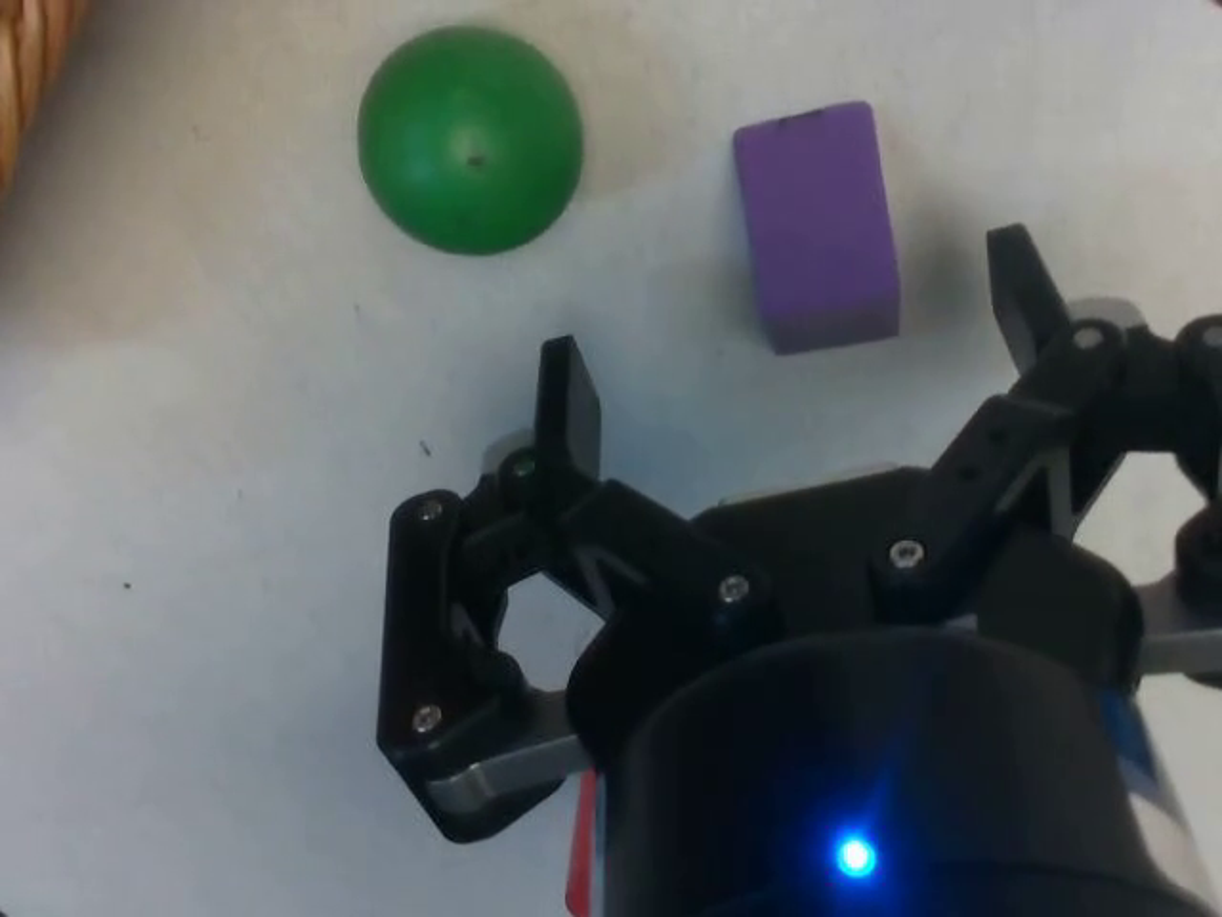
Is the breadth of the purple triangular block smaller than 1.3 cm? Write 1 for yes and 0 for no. 0
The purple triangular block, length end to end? 5.2 cm.
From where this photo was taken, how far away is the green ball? 21.5 cm.
